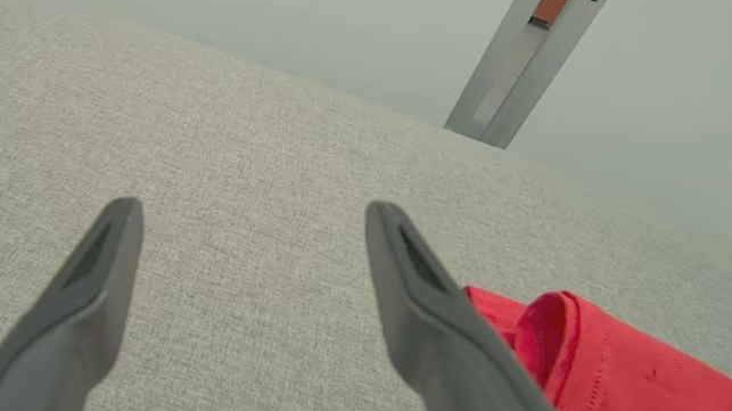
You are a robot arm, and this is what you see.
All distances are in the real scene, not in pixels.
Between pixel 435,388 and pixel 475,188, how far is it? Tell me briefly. The distance separating pixel 475,188 and pixel 435,388 is roughly 360 mm.
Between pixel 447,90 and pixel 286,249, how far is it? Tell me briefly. The distance separating pixel 286,249 and pixel 447,90 is roughly 566 mm.
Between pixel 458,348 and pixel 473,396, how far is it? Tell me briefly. The distance separating pixel 473,396 and pixel 458,348 is roughly 7 mm.
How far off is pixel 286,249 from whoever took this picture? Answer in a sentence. From where the picture was taken, pixel 286,249 is about 297 mm away.
